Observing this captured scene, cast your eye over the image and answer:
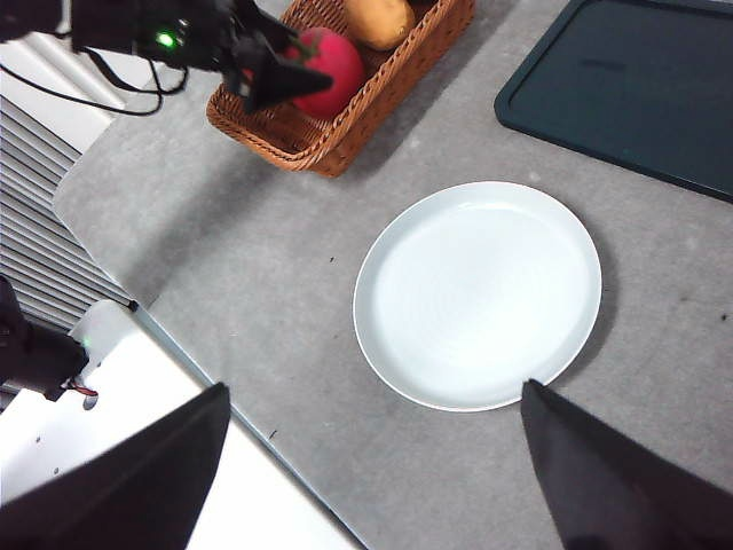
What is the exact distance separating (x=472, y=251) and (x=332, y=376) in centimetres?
15.2

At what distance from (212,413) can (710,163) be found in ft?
1.261

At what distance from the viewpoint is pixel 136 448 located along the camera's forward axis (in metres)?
0.090

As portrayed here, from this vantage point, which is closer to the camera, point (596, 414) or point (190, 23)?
point (596, 414)

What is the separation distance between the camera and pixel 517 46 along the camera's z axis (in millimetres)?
494

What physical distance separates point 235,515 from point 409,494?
0.476 ft

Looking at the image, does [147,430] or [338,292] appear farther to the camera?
[338,292]

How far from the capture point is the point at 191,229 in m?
0.579

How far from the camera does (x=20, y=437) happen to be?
542mm

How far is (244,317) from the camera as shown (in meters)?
0.489

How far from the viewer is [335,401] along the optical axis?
41.0cm

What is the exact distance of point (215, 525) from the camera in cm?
40.6

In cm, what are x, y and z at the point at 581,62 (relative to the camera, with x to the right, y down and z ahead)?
(17.8, -18.3, 45.0)

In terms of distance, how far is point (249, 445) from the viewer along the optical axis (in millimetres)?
425

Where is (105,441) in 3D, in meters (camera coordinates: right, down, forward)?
(-0.255, 0.159, 0.491)

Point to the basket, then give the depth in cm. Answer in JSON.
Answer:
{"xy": [333, 138], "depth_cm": 45.4}

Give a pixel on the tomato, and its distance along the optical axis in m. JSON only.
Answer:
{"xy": [333, 71], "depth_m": 0.482}

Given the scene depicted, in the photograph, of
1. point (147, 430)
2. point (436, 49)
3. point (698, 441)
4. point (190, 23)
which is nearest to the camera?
point (147, 430)
